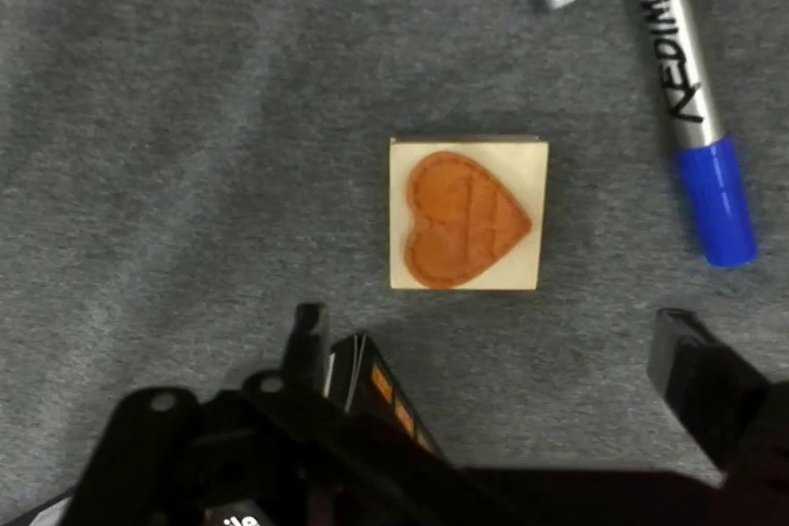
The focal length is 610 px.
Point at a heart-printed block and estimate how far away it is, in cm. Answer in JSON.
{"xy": [472, 222], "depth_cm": 20.4}
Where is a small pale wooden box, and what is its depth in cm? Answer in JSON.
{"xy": [513, 155], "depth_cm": 20.1}
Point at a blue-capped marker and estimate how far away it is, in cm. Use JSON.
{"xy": [708, 162], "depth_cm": 20.4}
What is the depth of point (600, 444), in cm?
26.0
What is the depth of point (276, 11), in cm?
20.1
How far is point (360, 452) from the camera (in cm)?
8.9
